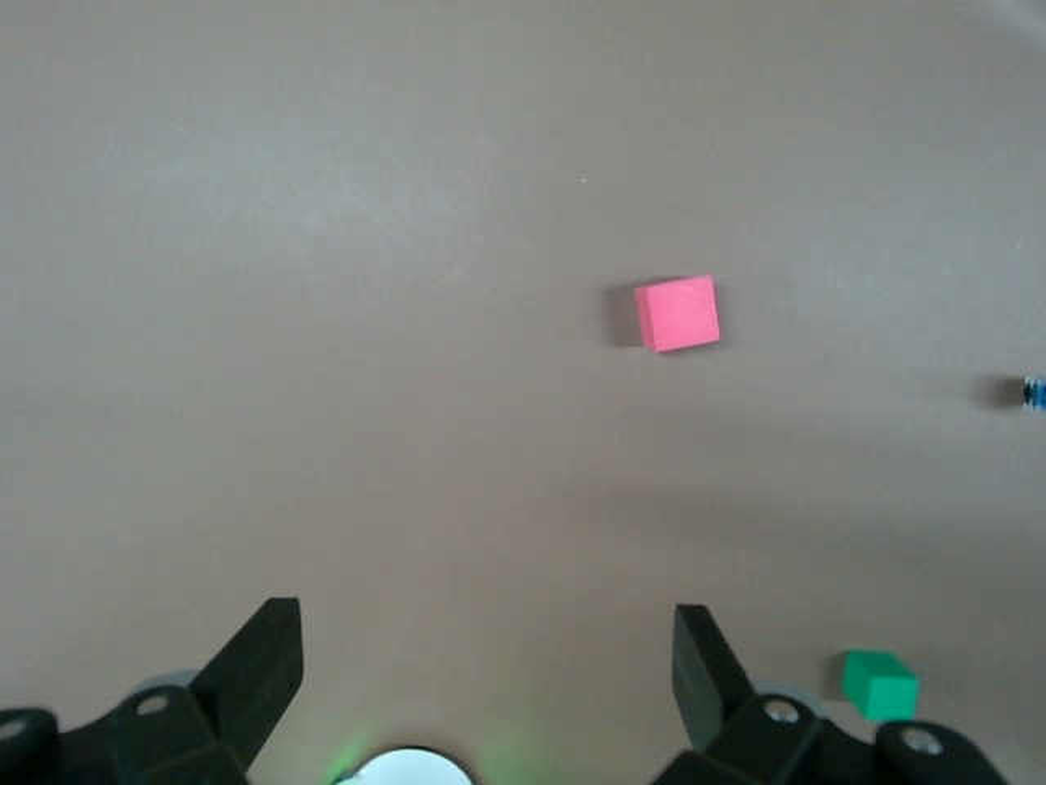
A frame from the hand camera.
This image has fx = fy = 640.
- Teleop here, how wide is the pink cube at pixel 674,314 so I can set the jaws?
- Measured across, the pink cube at pixel 674,314 comes to 6.9 cm.
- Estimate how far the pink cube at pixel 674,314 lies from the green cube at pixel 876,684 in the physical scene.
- In the real scene, the green cube at pixel 876,684 and the pink cube at pixel 674,314 are separated by 43.6 cm, point to point.
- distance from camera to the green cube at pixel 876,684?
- Judging by eye, the green cube at pixel 876,684 is 64.2 cm from the camera.
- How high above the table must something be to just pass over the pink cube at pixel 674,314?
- Measured up from the table, the highest point of the pink cube at pixel 674,314 is at 5.8 cm.
